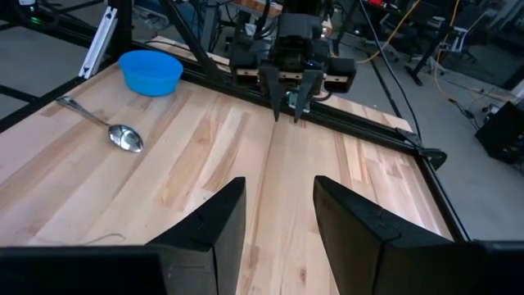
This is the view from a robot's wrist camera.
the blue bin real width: 10.4cm
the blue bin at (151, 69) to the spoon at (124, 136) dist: 20.9cm
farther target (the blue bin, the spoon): The blue bin
